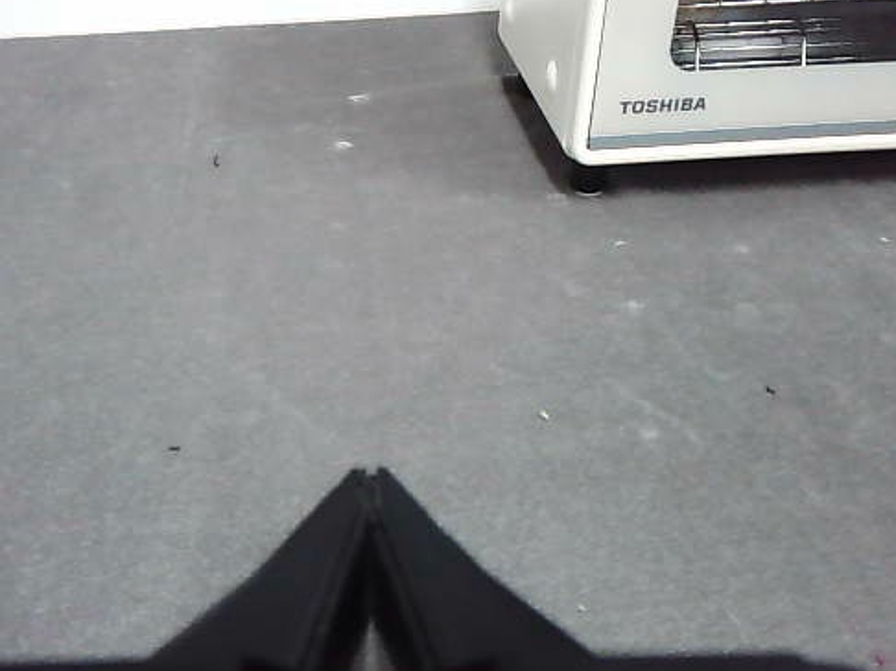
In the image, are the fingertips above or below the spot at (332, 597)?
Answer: Above.
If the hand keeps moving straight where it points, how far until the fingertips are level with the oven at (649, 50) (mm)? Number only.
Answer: 295
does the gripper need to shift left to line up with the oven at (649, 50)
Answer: No.
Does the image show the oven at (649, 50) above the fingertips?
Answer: Yes.
